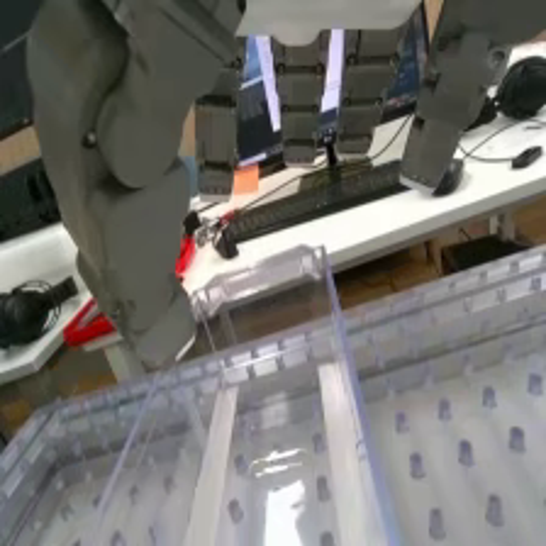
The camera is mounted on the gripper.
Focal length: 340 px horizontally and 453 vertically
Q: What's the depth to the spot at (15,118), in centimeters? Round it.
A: Approximately 100 cm.
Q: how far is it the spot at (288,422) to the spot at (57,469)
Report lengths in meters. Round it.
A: approx 0.22 m
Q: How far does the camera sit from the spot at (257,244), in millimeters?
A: Depth: 718 mm.
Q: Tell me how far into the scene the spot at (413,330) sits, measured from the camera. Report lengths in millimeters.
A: The camera is 254 mm from the spot at (413,330).
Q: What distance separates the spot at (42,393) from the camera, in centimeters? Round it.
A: It's 64 cm away.
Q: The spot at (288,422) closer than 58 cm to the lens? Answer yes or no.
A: yes
